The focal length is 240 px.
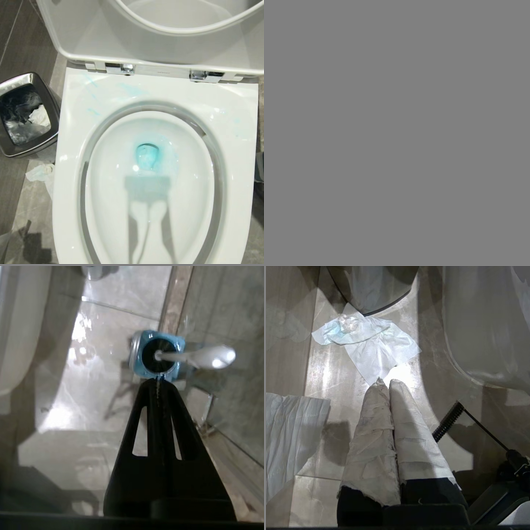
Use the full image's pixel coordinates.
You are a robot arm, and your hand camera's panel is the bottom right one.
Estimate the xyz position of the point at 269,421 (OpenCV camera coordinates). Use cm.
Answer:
(-11.1, 2.0, 19.0)

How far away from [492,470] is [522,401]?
0.205 m

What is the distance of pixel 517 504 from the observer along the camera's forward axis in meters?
0.400

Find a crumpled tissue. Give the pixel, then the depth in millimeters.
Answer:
(368, 345), 628 millimeters

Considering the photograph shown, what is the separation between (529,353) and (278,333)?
40.1 cm

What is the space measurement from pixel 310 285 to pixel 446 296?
0.350 meters

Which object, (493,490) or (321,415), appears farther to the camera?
(493,490)

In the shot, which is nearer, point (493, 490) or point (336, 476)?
point (493, 490)

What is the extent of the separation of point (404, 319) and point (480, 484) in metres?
0.487

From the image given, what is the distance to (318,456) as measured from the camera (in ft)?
1.935

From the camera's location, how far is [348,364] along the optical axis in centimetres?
62.6

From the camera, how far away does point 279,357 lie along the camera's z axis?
1.420 ft

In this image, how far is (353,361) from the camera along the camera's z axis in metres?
0.627

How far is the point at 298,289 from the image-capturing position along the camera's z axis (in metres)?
0.484

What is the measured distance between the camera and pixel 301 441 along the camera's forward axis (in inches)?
11.49

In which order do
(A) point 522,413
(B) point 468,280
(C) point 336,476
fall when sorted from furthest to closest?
(A) point 522,413, (C) point 336,476, (B) point 468,280

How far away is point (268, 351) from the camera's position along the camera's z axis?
1.278 ft

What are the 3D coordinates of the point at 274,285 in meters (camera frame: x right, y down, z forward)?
(-0.210, -0.192, 0.377)
